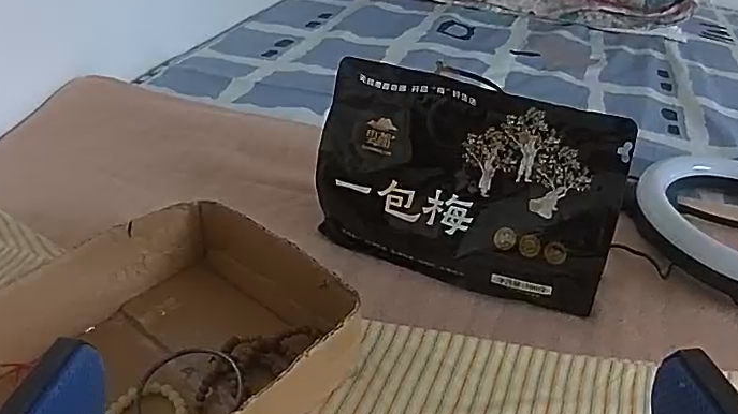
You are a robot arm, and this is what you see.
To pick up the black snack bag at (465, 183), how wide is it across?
15.1 centimeters
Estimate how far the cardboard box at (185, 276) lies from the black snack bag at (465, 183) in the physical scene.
22.2 centimeters
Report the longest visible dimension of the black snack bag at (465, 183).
23.3 centimeters
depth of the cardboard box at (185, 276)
47.9 centimeters
